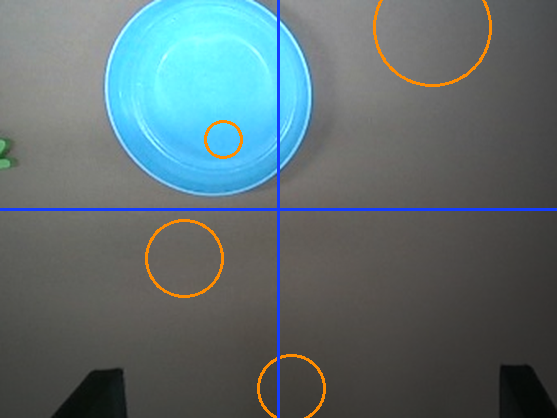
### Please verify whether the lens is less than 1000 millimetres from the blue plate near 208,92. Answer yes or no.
yes

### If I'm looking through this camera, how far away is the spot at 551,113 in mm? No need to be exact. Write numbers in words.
five hundred eighty-one millimetres

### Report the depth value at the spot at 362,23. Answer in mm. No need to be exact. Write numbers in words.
five hundred eighty-seven millimetres

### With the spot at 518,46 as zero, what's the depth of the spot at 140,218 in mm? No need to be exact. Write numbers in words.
one hundred thirteen millimetres

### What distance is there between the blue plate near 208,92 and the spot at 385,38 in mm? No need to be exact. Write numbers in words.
one hundred eighty millimetres

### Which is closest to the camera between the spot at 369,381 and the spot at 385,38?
the spot at 385,38

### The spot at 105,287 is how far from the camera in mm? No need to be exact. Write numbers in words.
seven hundred eleven millimetres

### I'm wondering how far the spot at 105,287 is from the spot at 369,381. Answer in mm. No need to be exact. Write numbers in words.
two hundred ninety-nine millimetres

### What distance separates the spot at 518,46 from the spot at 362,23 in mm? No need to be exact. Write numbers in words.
one hundred fifty millimetres

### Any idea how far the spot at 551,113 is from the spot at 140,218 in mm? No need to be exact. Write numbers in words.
four hundred twenty-eight millimetres

